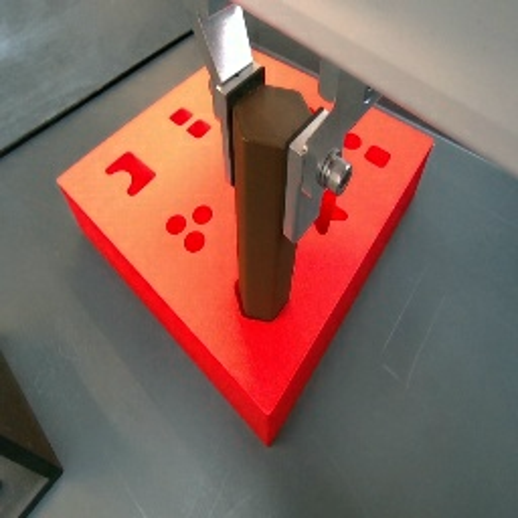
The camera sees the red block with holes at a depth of 244 mm.
